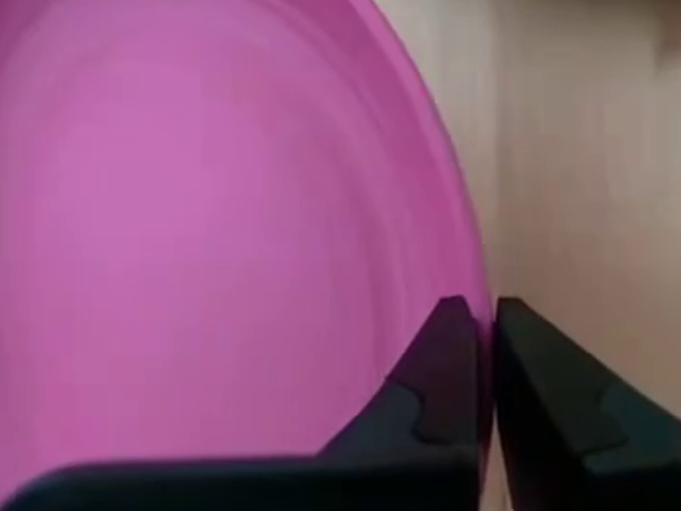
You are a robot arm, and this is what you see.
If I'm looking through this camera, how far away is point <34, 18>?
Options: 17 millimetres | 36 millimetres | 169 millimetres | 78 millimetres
169 millimetres
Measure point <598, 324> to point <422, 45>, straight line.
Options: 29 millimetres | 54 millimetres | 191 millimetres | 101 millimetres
101 millimetres
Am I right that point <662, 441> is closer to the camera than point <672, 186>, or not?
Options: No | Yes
Yes
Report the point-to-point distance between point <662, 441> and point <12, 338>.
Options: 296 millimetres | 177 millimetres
177 millimetres
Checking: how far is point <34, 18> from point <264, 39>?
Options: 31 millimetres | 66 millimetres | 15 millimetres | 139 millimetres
66 millimetres
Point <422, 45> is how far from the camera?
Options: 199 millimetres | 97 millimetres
199 millimetres
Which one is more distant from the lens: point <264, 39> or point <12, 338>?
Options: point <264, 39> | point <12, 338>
point <12, 338>
